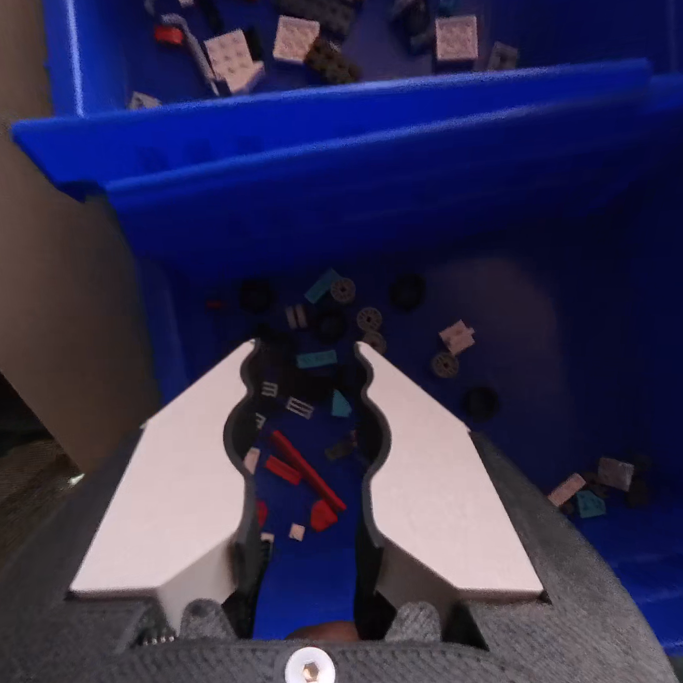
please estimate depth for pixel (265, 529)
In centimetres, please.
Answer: Somewhere near 24.6 centimetres.
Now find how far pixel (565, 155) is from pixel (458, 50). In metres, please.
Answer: 0.122 metres or so.
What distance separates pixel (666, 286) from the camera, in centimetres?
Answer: Roughly 25.0 centimetres.
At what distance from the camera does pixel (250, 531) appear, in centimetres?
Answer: Approximately 6.9 centimetres.
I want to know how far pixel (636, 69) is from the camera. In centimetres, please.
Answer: Maybe 17.7 centimetres.
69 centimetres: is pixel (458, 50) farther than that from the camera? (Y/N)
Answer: N
